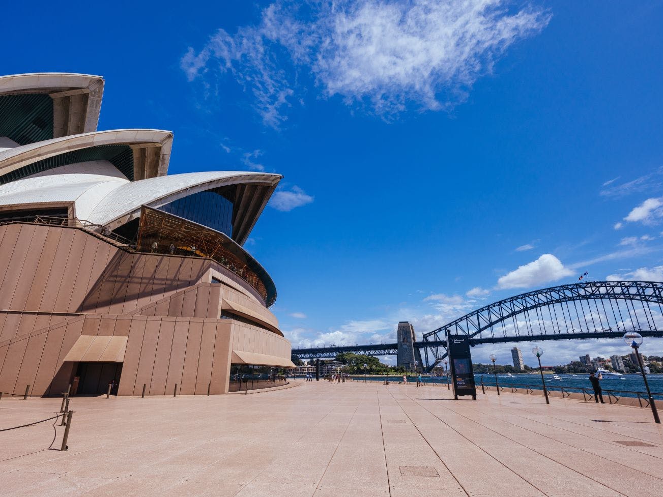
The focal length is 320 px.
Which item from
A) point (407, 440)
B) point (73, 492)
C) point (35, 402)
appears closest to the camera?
point (73, 492)

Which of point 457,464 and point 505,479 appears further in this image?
point 457,464

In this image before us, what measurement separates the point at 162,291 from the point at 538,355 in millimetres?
31182

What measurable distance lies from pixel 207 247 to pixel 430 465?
32.6m

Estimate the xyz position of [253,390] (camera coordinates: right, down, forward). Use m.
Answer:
(-7.34, 13.27, 29.45)

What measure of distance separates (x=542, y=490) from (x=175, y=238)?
35173 millimetres

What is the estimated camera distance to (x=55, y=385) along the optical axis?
21022 millimetres

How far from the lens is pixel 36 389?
809 inches

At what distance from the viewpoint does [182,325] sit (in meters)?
23.8

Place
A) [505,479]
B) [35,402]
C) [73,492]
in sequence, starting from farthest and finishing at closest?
1. [35,402]
2. [505,479]
3. [73,492]

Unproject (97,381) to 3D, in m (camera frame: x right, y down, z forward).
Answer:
(-17.42, 9.88, 23.12)

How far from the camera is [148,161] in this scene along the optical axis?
5209 cm

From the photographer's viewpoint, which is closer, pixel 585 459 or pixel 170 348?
pixel 585 459

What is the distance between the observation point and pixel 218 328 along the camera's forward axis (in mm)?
24669

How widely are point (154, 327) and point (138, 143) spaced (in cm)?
3729

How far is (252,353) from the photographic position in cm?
2843

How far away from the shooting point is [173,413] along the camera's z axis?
546 inches

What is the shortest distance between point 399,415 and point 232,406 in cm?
885

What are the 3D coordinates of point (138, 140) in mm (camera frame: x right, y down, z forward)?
(-29258, -16245, 47063)

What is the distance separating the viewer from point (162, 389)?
22.2 meters

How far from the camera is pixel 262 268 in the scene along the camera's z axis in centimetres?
4282

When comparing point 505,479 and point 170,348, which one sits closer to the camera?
point 505,479

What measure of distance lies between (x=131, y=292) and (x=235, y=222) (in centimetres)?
3286
